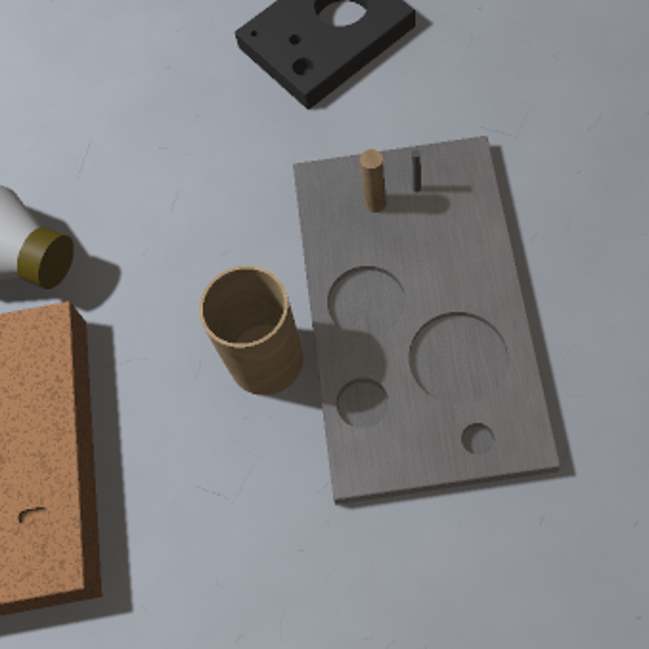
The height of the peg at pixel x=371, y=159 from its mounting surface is 0.044 m.
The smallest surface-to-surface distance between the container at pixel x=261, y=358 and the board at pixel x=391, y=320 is 0.007 m.
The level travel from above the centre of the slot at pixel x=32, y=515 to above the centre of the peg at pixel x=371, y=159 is 0.233 m.
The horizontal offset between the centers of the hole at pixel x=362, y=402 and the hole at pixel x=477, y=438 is 0.059 m.
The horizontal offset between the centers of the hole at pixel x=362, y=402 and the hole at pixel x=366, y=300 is 0.055 m.
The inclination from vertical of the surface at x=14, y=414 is 90°.
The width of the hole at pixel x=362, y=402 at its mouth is 0.026 m.
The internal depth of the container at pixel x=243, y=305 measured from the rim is 0.064 m.
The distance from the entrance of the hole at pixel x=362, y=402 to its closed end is 0.007 m.
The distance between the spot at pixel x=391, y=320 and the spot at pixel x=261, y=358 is 0.084 m.
